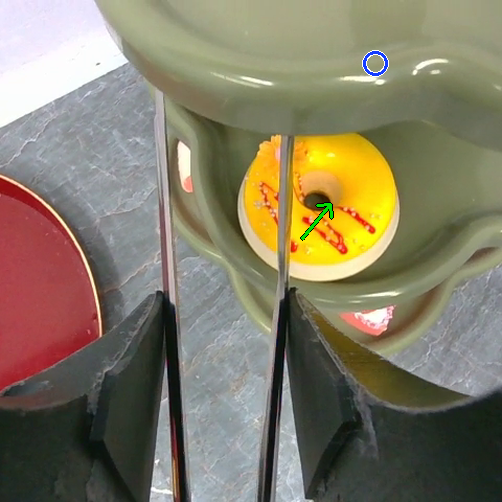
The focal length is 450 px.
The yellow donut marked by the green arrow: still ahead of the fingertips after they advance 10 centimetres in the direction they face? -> no
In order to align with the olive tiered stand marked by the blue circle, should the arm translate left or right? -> right
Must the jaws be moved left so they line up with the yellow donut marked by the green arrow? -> no
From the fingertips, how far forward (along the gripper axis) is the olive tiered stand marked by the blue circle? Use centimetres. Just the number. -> 0.8
